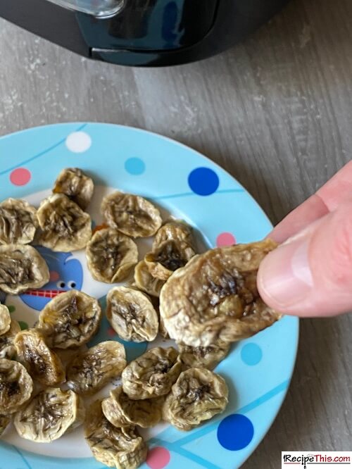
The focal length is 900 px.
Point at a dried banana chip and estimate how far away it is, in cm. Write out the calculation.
Position in the image: (217, 296)
Opposite edges: (168, 332), (275, 246)
Span in the image = sqrt((275 - 168)^2 + (332 - 246)^2) = 137 px
True span ≈ 3.3 cm
Depth = focal length * true span / span in the image = 900 * 3.3 / 137 = 21.7 cm
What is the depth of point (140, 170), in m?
0.313
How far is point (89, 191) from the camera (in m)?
0.311
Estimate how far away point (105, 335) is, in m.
0.302
